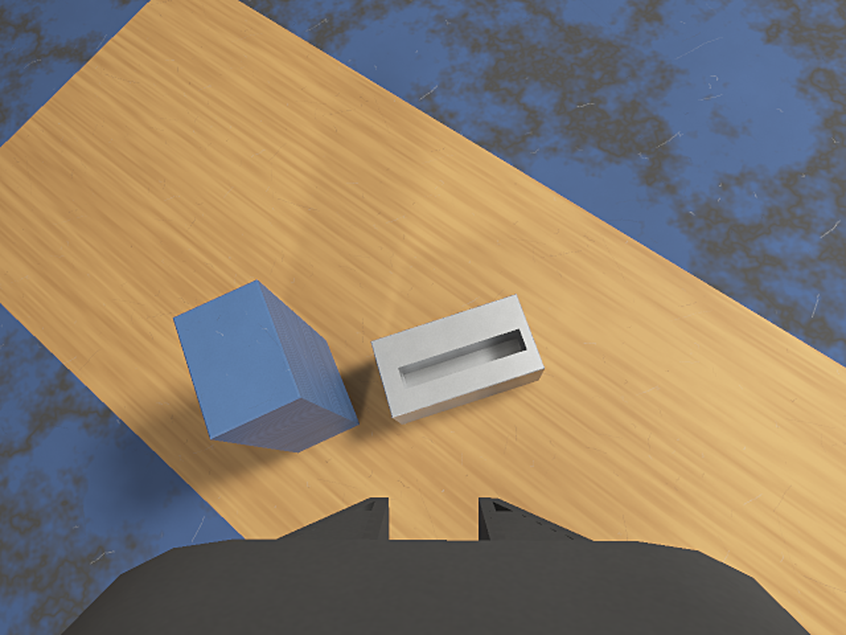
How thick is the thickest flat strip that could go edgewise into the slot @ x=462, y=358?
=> 0.5 inches.
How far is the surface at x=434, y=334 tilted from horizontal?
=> 0 degrees.
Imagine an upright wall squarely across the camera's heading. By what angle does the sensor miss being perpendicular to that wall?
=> 18 degrees.
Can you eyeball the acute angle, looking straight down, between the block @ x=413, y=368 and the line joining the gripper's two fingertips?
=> 17 degrees.
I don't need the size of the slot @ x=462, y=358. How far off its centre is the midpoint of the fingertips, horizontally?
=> 3.1 inches.
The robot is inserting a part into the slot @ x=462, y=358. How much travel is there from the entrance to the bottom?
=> 0.9 inches.
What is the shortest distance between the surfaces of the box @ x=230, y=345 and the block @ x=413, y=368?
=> 1.1 inches.
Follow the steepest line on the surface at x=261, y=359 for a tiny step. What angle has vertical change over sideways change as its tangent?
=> 0 degrees.
